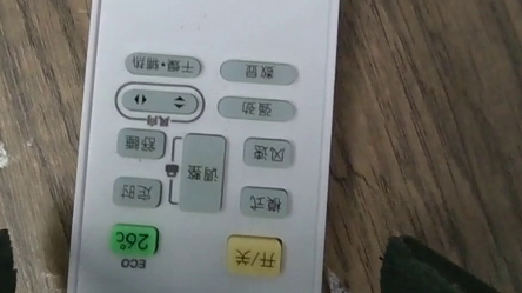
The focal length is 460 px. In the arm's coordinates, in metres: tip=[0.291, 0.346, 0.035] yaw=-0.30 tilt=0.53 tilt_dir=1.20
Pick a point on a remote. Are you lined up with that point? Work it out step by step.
Remote: at (199, 225)
Where the gripper would land: (214, 258)
Gap right in the picture ≈ -0.003 m
Gap up in the picture ≈ 0.007 m
Picture right, in the arm's axes = (cos(yaw), sin(yaw)) = (cos(-0.30), sin(-0.30)) = (0.955, -0.296)
Picture up, in the arm's axes = (-sin(yaw), cos(yaw)) = (0.296, 0.955)
Move = gap right × picture right + gap up × picture up = -0.003 × (0.955, -0.296) + 0.007 × (0.296, 0.955) = (-0.001, 0.008) m
Target = tip + move = (0.291, 0.346) + (-0.001, 0.008) = (0.290, 0.354) m
Distance to move = √((-0.001)² + 0.008²) = 0.008 m
Lined up (within 0.02 m)? 0.008 < 0.02, so yes
